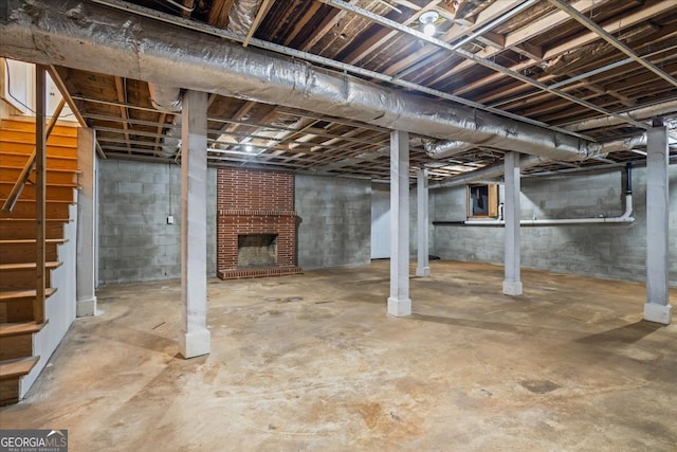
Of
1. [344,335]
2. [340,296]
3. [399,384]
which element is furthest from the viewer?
[340,296]

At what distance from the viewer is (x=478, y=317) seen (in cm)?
438

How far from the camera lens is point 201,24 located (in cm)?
235

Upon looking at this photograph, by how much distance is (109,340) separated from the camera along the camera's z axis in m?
3.44

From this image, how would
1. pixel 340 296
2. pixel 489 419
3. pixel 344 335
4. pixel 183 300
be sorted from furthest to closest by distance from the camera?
pixel 340 296, pixel 344 335, pixel 183 300, pixel 489 419

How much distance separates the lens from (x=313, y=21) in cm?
246

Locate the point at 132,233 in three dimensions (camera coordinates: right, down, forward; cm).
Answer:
(-418, 15, 672)

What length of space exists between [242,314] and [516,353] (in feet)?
10.6

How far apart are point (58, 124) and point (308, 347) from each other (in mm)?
4617

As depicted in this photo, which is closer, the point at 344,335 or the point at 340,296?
the point at 344,335

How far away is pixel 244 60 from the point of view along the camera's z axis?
2.57m

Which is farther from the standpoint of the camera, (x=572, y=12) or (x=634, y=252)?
(x=634, y=252)

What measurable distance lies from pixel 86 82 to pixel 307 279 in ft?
16.5

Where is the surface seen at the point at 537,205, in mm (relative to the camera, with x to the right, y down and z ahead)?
(5303, -535, 8805)

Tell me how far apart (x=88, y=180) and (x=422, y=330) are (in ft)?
15.2

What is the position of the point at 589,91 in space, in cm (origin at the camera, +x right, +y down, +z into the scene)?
(273, -146, 360)

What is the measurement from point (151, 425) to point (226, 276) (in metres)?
5.19

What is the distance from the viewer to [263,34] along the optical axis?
261 centimetres

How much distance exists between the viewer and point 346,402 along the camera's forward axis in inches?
89.6

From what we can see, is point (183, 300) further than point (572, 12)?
Yes

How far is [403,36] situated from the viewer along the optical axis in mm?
2578

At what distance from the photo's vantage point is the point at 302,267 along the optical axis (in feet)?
28.1

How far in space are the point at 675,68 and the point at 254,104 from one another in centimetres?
419
